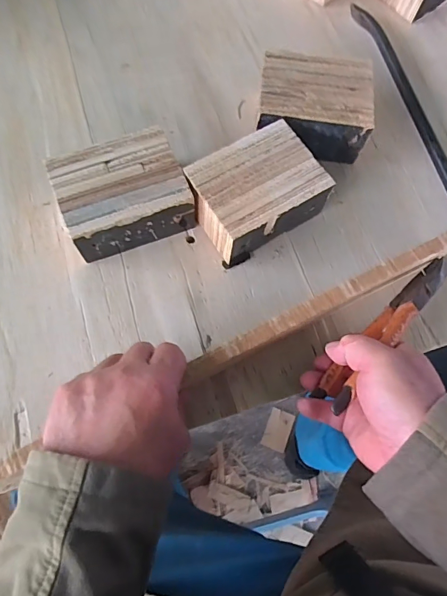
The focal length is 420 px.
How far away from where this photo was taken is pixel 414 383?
288 mm

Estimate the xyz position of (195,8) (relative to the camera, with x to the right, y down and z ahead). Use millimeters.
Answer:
(-38, -396, 573)

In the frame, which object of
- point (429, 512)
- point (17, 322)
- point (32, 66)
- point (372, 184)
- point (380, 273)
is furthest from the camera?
point (32, 66)

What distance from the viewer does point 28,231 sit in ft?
1.499

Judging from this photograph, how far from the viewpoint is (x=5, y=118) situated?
502 millimetres

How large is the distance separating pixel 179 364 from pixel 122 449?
0.248 ft

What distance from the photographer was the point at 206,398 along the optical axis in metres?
0.392

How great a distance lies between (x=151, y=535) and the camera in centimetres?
29.5

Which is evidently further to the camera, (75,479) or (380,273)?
(380,273)

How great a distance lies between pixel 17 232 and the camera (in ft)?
1.495

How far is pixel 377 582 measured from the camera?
1.099ft

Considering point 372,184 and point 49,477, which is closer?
point 49,477

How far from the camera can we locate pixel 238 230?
38.7 cm

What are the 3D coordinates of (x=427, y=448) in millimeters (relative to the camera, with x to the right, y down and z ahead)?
(128, 95, 263)

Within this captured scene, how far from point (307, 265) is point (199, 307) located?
0.123m

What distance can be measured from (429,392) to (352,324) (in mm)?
140

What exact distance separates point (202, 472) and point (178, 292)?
687 mm

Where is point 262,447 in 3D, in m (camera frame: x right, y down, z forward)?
(0.094, 0.359, 1.004)

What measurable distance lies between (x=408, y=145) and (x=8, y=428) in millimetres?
523

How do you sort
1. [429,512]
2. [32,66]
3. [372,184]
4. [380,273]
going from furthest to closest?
[32,66], [372,184], [380,273], [429,512]

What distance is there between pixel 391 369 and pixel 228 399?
0.514 ft

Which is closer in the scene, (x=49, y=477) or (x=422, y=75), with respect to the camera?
(x=49, y=477)

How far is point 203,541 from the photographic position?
0.443m
